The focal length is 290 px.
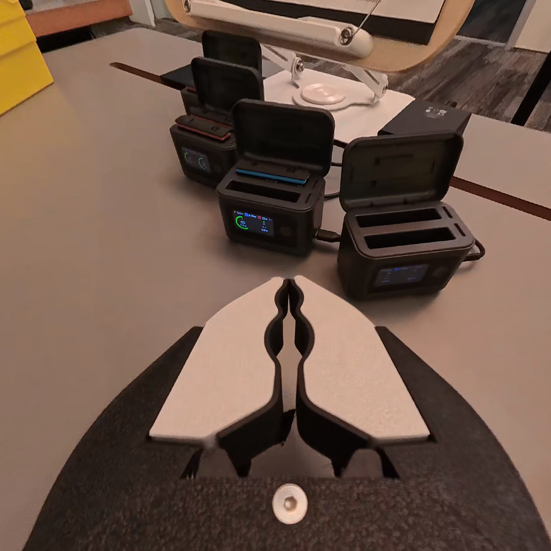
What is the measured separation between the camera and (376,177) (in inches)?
7.93

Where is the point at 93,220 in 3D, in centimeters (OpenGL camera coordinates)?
(-16.7, 4.9, -28.6)

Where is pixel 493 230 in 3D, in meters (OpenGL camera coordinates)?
(0.193, 0.039, -0.252)

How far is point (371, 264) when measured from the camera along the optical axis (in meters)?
0.177

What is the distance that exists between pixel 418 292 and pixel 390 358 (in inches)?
5.73

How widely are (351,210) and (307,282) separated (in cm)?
10.2

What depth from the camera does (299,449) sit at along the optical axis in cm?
15.0

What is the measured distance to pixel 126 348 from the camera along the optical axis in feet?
0.645

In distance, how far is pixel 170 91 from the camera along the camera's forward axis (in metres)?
0.474

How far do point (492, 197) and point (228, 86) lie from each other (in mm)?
270

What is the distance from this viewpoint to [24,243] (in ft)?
0.885

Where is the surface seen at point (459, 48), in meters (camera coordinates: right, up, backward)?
(1.731, 2.099, -2.829)

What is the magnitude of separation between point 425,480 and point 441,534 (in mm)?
11

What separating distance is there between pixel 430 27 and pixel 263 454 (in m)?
0.316

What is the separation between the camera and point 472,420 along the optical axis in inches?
2.44

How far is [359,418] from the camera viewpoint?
64mm

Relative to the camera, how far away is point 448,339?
0.614ft

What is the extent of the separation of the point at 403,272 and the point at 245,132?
0.515 feet
